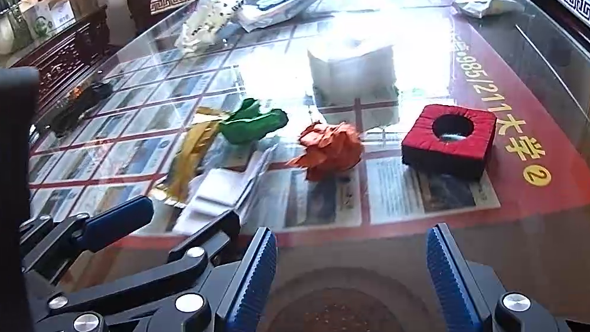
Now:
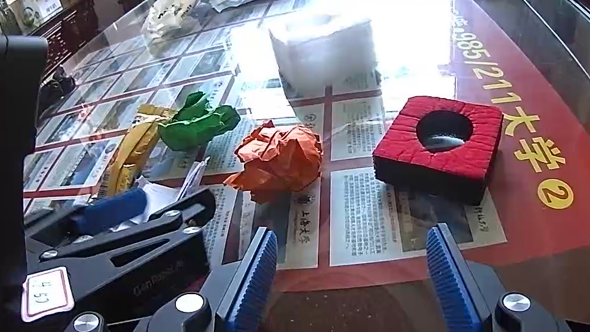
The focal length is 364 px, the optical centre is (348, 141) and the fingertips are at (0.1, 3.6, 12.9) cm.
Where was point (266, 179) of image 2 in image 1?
[323, 160]
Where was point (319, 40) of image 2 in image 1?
[353, 59]
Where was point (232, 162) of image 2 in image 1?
[284, 153]
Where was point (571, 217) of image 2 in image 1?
[550, 191]
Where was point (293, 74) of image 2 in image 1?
[330, 86]
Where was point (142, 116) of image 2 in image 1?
[200, 116]
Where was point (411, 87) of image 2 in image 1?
[425, 99]
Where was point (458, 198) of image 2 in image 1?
[464, 178]
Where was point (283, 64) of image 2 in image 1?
[320, 78]
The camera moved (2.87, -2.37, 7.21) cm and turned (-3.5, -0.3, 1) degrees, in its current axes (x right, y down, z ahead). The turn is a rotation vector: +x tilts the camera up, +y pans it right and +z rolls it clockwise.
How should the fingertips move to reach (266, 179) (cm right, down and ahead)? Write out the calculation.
Match in image 1: (323, 160)
Lens distortion: small
Corrected for the turn = (323, 160) rotated by (3.5, 0.3, -1) degrees = (325, 138)
Parallax in x = 325 - 266 = 59 px
Pixels from centre = 325 - 348 = -23 px
Depth = (focal length * move right - pixels from centre * move ahead) / parallax = (364 * 2.87 - (-23) * 7.21) / 59 = (1044.68 - (-165.83)) / 59 = 1210.51 / 59 = 20.5 cm
Right of the camera = (x - centre x) * depth / focal length = (266 - 348) * 20.5 / 364 = -4.6 cm
Down from the camera = (y - centre y) * depth / focal length = (179 - 141) * 20.5 / 364 = 2.1 cm
From the fingertips = (right, down, depth) - fingertips = (-4.6, 2.1, 20.5) - (0.1, 3.6, 12.9) = (-4.7, -1.5, 7.6) cm
Would the fingertips close on that exact spot? no
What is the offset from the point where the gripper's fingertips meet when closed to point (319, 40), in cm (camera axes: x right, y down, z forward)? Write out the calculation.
Match in image 1: (353, 59)
Lens distortion: small
Corrected for the turn = (353, 59) rotated by (3.5, 0.3, -1) degrees = (353, 35)
Parallax in x = 353 - 319 = 34 px
Pixels from centre = 353 - 348 = 5 px
Depth = (focal length * move right - pixels from centre * move ahead) / parallax = (364 * 2.87 - 5 * 7.21) / 34 = (1044.68 - 36.05) / 34 = 1008.63 / 34 = 29.7 cm
Right of the camera ≈ -2.4 cm
Down from the camera ≈ -8.5 cm
From the fingertips = (right, down, depth) - fingertips = (-2.4, -8.5, 29.7) - (0.1, 3.6, 12.9) = (-2.5, -12.1, 16.8) cm
Would the fingertips close on that exact spot? no
